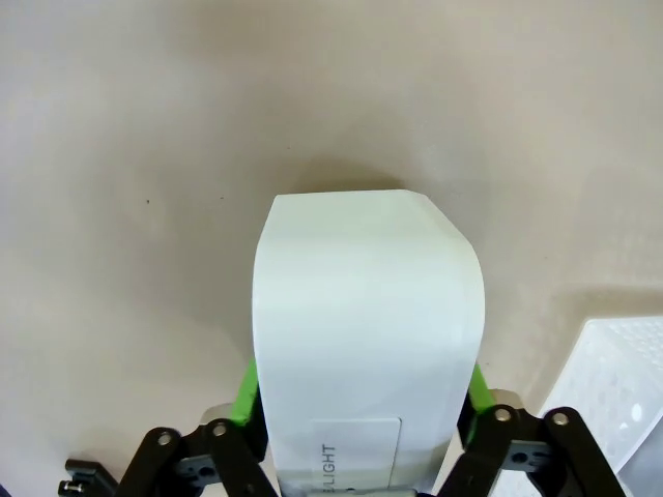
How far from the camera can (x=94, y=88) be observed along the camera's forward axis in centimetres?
10.6

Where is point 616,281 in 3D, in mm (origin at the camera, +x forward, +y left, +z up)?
(160, -152, -14)

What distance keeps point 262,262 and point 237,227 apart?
0.207 ft

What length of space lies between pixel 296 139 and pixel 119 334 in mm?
116

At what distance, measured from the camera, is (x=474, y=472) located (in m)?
0.072

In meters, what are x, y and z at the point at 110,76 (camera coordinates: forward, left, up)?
(0.106, 0.078, 0.062)

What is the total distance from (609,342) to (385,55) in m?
0.197

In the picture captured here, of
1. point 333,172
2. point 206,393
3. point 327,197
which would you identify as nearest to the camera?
point 327,197

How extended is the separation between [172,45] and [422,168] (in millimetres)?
97

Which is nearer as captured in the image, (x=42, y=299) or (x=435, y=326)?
(x=435, y=326)

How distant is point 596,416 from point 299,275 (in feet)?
0.874

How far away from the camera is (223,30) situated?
0.343 ft

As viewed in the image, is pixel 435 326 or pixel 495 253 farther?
pixel 495 253

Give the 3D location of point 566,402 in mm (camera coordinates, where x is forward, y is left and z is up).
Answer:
(190, -146, -92)

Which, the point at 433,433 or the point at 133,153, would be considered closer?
the point at 433,433

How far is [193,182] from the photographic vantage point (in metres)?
0.125

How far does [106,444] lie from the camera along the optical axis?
18.3 cm

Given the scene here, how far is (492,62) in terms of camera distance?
11.4 cm

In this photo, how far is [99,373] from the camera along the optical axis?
15.8 cm

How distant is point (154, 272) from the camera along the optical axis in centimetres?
13.8

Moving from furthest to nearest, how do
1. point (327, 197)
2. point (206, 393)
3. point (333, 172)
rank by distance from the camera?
point (206, 393)
point (333, 172)
point (327, 197)

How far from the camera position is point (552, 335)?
0.170 meters

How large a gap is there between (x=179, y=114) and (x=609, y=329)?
9.25 inches
